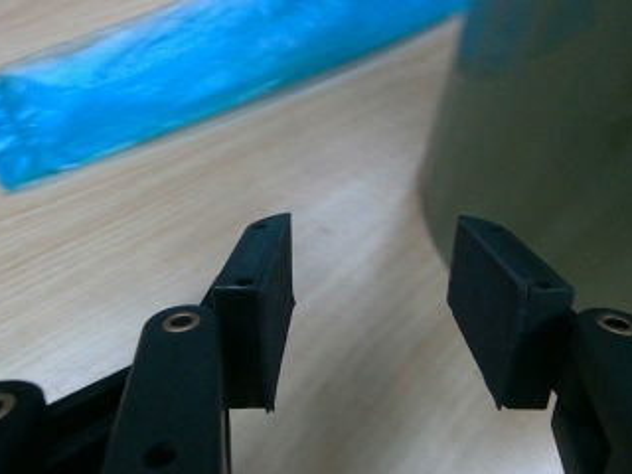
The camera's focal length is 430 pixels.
[request] How far apart are the spot at pixel [162, 453] and the spot at pixel [399, 72] in real space, point to point, in centimeters? A rough figure will do.
[reply] 23
[request] The spot at pixel [494, 277] nearer to the lens than the spot at pixel [237, 447]? True or false?
[reply] true
[request] Checking: how far is the spot at pixel [399, 72] from my camera right now, in centimeters? A rough figure will do.
[reply] 24
